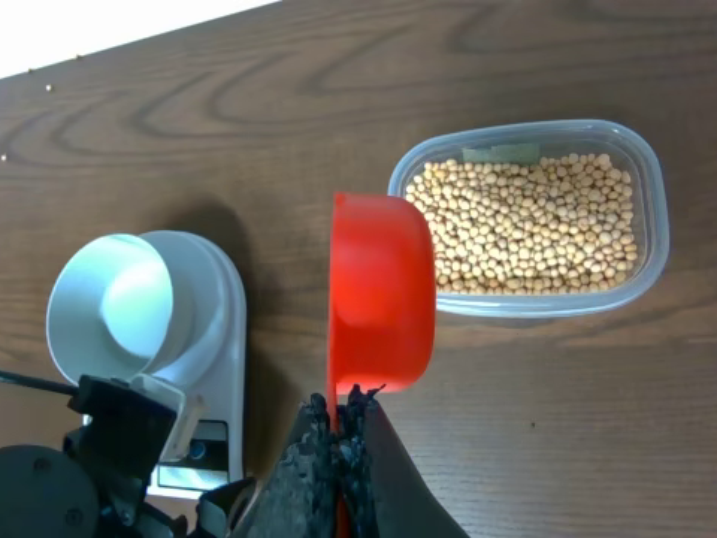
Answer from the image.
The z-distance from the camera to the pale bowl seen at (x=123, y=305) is 402 mm.
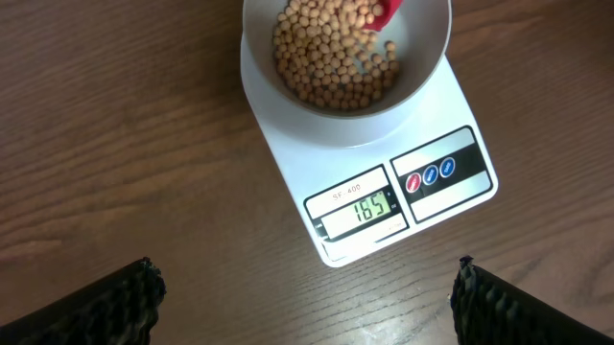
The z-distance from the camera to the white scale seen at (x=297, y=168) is 238 mm.
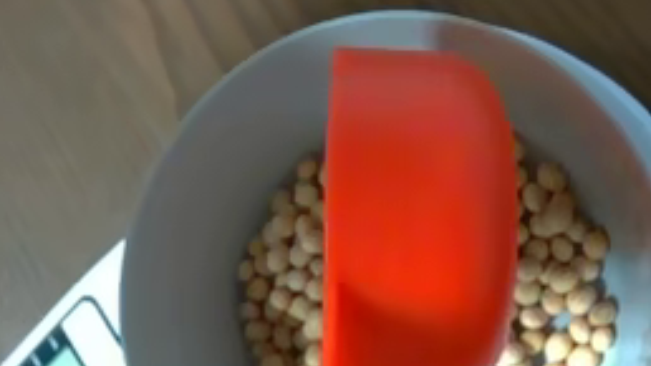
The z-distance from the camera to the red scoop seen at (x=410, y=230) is 107 mm.
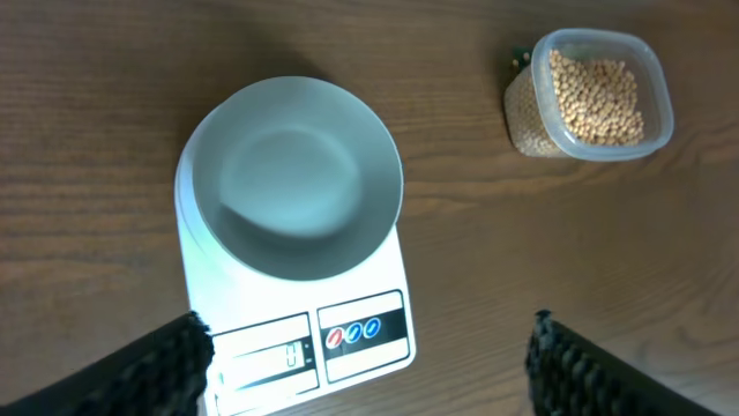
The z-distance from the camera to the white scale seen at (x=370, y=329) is 280 mm.
